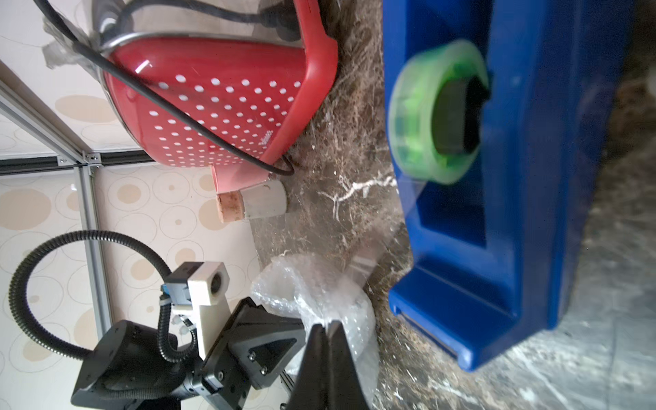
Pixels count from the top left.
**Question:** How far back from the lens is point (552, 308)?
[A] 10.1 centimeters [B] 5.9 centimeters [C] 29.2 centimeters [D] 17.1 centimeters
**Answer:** A

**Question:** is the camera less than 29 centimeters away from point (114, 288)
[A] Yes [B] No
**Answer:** B

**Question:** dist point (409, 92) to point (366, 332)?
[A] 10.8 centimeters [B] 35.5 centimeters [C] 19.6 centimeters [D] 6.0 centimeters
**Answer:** C

